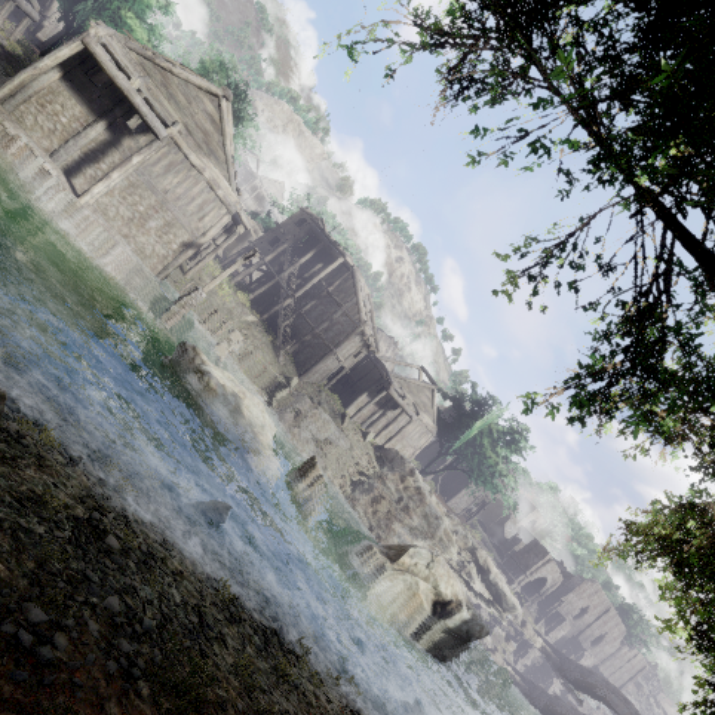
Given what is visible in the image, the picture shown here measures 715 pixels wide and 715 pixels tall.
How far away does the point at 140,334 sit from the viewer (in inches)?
746

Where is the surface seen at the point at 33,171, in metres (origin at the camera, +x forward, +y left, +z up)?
(19.39, 14.03, 8.06)

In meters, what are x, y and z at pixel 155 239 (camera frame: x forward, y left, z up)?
(24.14, 10.70, 6.22)

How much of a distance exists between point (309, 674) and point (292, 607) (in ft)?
9.51

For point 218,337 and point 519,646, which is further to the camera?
point 519,646

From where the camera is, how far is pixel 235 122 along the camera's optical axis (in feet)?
127

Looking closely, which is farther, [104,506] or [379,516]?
[379,516]

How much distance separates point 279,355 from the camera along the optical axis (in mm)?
36147

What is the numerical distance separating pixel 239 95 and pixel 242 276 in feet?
52.4

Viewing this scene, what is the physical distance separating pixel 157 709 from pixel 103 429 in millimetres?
7100

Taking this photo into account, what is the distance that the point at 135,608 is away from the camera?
18.8ft

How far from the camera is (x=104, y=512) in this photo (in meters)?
7.20

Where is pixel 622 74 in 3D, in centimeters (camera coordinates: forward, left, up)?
(289, -155, 167)

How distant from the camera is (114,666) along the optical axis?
4.56 m

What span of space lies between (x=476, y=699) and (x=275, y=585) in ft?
55.3

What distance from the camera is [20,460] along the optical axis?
6.32 meters

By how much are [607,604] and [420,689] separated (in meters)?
66.8

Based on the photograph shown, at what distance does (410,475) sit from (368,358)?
44.4ft

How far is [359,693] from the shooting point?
36.3 ft

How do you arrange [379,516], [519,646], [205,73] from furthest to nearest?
[519,646] → [205,73] → [379,516]

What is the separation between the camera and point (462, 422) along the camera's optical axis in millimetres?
54328

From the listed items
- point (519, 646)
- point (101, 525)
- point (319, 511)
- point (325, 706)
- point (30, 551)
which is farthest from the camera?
point (519, 646)

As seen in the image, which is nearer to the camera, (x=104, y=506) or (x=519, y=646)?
(x=104, y=506)
